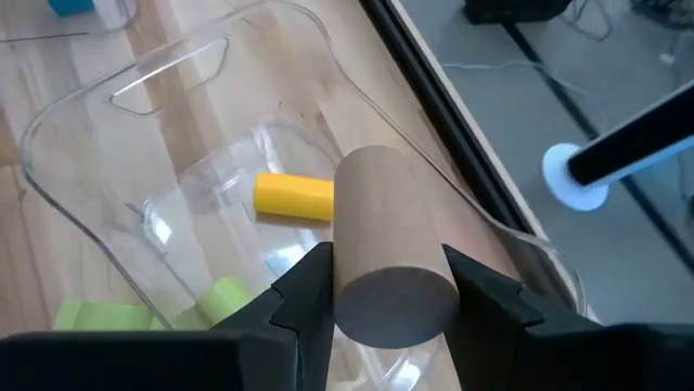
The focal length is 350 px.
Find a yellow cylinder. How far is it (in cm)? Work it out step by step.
Position in the image: (294, 196)
Edges: (291, 217), (297, 175)
Size in pixels = √((297 − 291)² + (217 − 175)²) = 42 px
Real size ≈ 3.1 cm
Depth = focal length × real size ÷ size in pixels = 350 × 3.1 ÷ 42 = 25.8 cm
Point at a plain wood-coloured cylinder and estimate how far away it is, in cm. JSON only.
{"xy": [390, 255], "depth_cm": 8.0}
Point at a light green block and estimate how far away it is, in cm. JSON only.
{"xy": [222, 295], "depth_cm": 21.8}
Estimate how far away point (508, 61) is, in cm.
128.2
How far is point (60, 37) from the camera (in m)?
0.29
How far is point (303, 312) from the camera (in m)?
0.06
